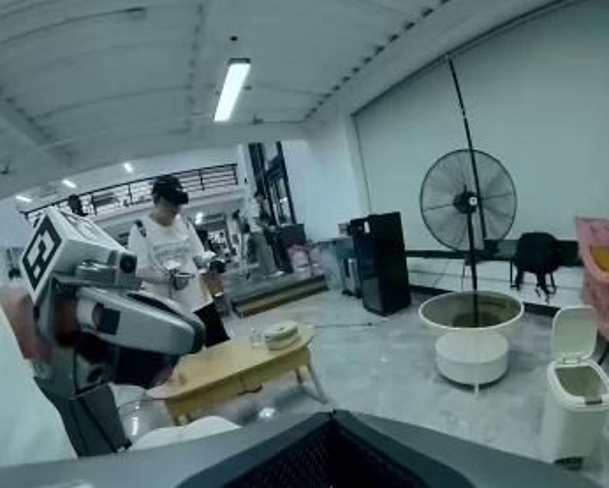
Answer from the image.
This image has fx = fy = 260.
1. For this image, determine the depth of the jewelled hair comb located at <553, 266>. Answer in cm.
not in frame
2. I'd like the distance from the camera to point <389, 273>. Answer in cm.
260cm
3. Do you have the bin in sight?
yes
